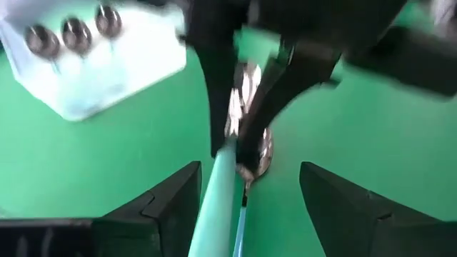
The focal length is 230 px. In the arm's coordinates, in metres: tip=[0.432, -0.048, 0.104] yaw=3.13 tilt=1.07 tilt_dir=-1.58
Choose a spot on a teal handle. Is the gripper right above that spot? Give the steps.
Teal handle: pixel (219, 217)
Where the gripper would land: (245, 236)
Offset right in the picture ≈ -0.016 m
Offset up in the picture ≈ -0.015 m, ignoring height (the point only appears above the landing spot because of the viewpoint)
Picture right, in the arm's axes = (cos(yaw), sin(yaw)) = (cos(3.13), sin(3.13)) = (-1.000, 0.012)
Picture up, in the arm's axes = (-sin(yaw), cos(yaw)) = (-0.012, -1.000)
Move = offset right · picture right + offset up · picture up = -0.016 · (-1.000, 0.012) + (-0.015) · (-0.012, -1.000) = (0.016, 0.015) m
Goal = tip + move = (0.432, -0.048) + (0.016, 0.015) = (0.448, -0.033) m
Length of the move = √(0.016² + 0.015²) = 0.022 m
Lined up (within 0.02 m)? 0.022 ≥ 0.02, so no
